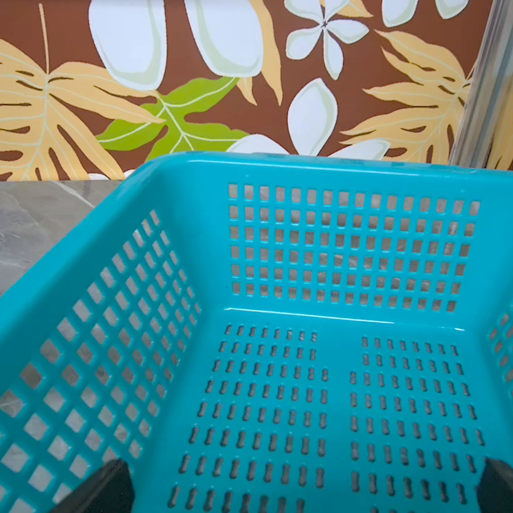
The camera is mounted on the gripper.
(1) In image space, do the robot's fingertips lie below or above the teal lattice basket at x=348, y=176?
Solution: Below
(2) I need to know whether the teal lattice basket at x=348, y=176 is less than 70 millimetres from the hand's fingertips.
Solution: No
